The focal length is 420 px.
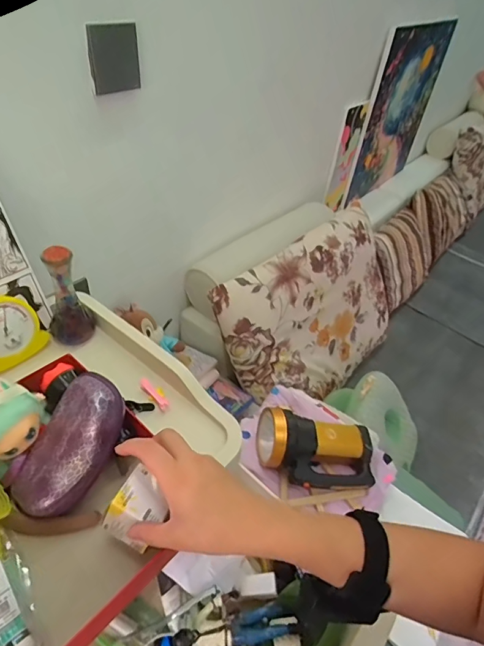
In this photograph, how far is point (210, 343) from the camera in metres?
1.094

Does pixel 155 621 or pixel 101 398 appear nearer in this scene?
pixel 101 398

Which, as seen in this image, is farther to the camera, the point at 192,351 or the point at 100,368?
the point at 192,351

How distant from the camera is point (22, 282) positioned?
60.0 centimetres

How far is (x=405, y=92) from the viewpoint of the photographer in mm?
1360

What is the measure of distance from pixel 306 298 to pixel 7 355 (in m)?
0.685

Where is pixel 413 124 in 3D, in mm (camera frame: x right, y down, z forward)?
(647, -749, 1573)

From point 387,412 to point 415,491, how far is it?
0.214 meters

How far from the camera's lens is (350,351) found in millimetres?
1253

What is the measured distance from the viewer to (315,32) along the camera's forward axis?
1310mm

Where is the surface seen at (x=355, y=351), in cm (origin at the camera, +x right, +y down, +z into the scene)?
(34.6, 8.7, 127.5)

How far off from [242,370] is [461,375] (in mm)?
791

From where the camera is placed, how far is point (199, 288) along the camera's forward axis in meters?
1.042

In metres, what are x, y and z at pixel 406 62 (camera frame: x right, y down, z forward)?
(0.498, -0.787, 1.259)

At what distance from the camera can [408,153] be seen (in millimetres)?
1687

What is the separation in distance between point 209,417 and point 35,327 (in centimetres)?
28.9

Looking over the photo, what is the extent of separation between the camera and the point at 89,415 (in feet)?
1.359

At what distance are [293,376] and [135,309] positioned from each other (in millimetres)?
437

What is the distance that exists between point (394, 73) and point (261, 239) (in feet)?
2.067

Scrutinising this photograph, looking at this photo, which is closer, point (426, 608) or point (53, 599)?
point (426, 608)

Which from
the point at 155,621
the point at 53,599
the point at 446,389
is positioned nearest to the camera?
the point at 53,599

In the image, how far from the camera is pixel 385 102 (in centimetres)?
128.4

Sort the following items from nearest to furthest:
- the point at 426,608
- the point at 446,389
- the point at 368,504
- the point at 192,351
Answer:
1. the point at 426,608
2. the point at 368,504
3. the point at 192,351
4. the point at 446,389
